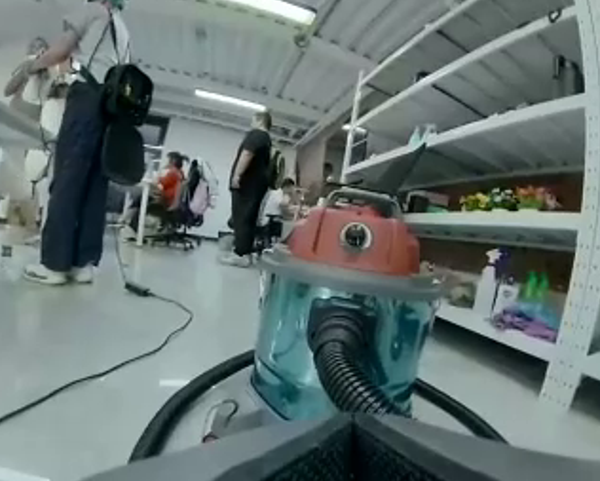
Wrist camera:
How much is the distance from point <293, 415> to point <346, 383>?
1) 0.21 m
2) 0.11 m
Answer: 1)
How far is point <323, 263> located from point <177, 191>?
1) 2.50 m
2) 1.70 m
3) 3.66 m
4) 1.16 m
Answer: 3)
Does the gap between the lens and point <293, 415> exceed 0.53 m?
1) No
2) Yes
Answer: 1)
